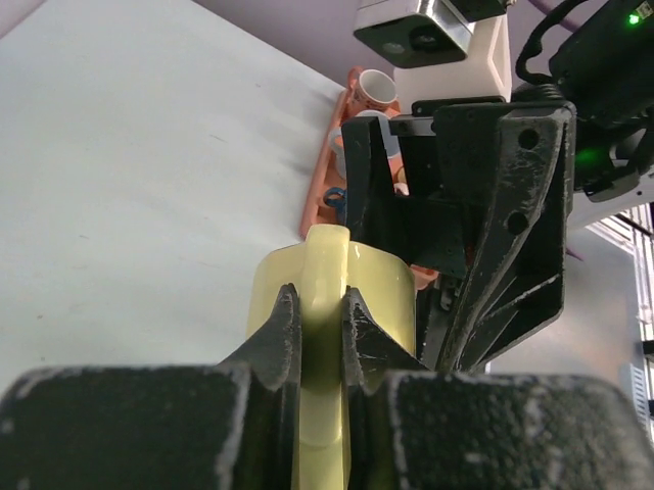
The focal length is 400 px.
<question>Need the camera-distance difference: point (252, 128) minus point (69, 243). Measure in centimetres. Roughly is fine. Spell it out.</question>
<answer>seventeen centimetres</answer>
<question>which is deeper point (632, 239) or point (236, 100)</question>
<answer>point (632, 239)</answer>
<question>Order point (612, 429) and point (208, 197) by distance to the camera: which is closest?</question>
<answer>point (612, 429)</answer>
